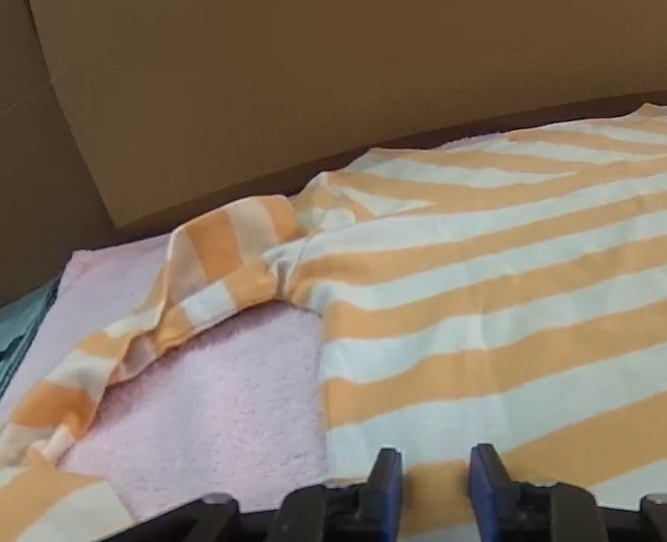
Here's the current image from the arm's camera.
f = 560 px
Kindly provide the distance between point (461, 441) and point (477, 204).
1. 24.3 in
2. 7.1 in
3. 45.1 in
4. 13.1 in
2.

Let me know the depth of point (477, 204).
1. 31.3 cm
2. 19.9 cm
1.

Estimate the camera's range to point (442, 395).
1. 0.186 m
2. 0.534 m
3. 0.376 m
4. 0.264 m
1.

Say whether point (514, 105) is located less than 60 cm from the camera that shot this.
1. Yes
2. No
1.

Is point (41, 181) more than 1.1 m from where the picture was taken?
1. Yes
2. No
2.

